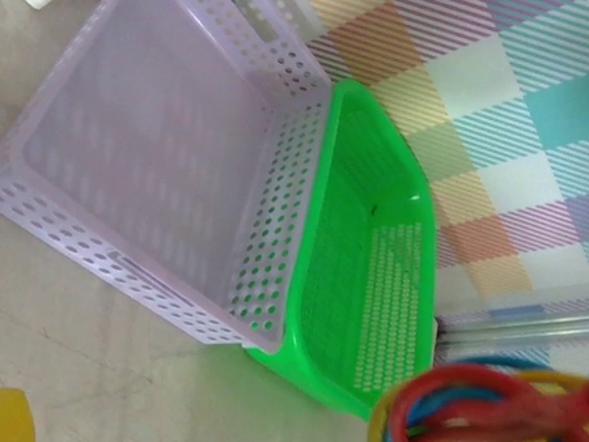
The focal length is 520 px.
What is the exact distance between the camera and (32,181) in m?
0.276

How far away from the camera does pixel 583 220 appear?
726 millimetres

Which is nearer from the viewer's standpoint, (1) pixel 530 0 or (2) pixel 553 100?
(1) pixel 530 0

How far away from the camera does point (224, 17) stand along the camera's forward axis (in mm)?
544

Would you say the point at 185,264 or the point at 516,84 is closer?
the point at 185,264

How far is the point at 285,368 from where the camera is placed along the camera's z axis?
1.494 feet

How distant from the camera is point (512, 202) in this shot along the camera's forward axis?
0.737 meters

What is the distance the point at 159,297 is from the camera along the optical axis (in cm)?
38.7

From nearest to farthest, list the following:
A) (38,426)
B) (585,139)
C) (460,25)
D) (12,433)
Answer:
(12,433)
(38,426)
(460,25)
(585,139)

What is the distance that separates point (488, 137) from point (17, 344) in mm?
588

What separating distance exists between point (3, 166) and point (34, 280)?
3.88 inches

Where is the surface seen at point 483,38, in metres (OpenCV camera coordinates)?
(0.214, -0.207, 0.591)

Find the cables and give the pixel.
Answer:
(474, 423)

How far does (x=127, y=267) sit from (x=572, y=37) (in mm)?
520

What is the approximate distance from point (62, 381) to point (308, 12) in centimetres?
49.0

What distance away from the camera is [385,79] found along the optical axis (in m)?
0.658

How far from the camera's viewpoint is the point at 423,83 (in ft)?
2.125

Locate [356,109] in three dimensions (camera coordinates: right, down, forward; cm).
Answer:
(7.6, -13.7, 63.7)
